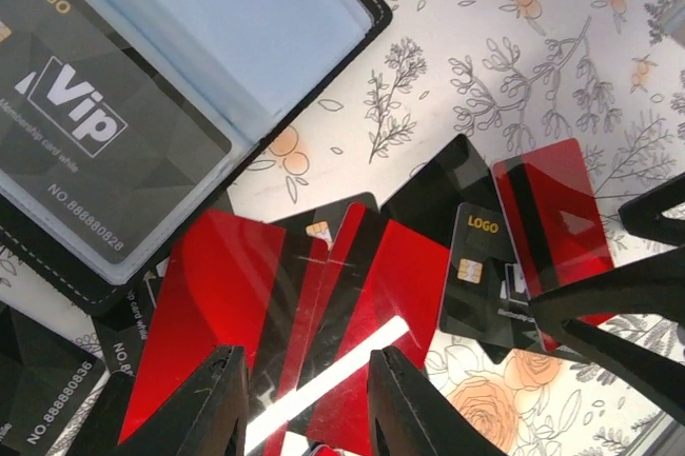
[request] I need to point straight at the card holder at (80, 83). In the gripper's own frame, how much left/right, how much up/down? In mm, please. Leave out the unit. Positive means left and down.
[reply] +70, -47
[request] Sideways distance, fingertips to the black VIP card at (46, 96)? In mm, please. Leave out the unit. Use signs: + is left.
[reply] +79
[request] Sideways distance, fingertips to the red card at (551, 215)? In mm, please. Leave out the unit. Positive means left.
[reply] -109
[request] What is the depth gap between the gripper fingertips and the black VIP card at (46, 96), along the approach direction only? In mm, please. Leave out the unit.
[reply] 64
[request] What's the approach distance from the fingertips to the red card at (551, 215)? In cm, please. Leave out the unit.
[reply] 11.3
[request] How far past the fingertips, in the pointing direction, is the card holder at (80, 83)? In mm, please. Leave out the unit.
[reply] 69
